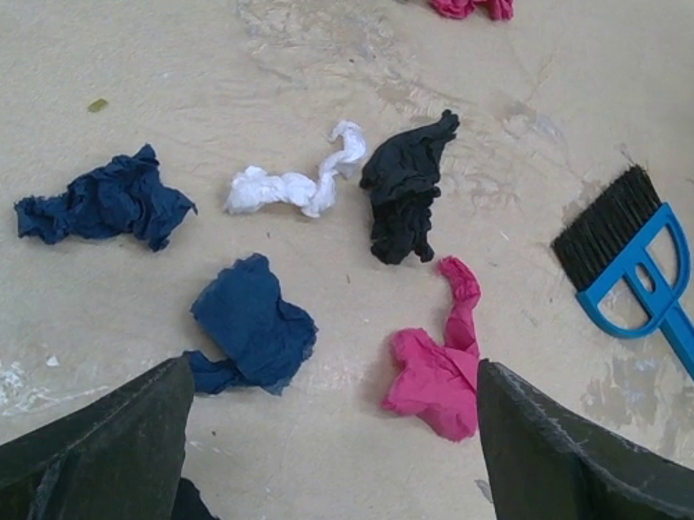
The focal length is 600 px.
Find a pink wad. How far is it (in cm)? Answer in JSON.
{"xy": [436, 385], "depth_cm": 25.5}
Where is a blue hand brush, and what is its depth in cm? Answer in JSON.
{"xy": [603, 244], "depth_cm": 34.4}
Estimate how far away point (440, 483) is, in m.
0.266
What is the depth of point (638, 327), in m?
0.349
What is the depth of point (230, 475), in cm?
22.5
